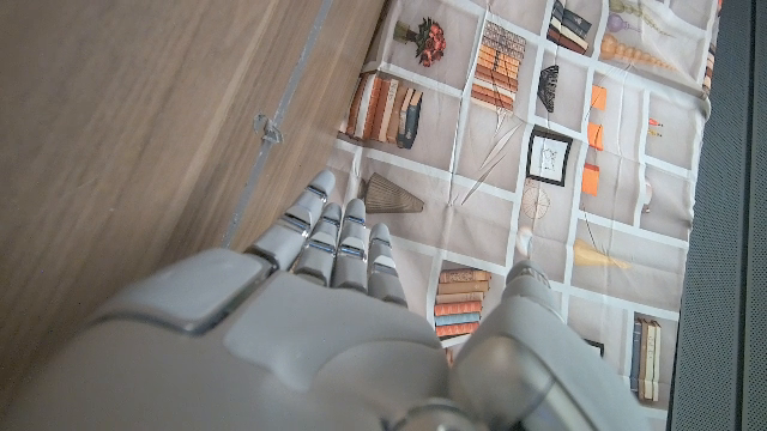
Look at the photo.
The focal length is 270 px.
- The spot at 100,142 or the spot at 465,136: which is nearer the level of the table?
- Of the spot at 100,142 and the spot at 465,136, the spot at 100,142 is lower.
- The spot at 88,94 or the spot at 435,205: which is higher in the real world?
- The one that's higher is the spot at 435,205.
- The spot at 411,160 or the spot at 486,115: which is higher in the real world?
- The one that's higher is the spot at 486,115.
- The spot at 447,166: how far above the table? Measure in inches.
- The spot at 447,166 is 9.3in above the table.
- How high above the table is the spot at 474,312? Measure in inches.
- The spot at 474,312 is 15.0in above the table.
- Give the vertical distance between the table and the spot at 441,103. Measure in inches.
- Relative to the table, the height of the spot at 441,103 is 7.3in.
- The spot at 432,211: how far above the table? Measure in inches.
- Measured up from the table, the spot at 432,211 is at 9.2in.
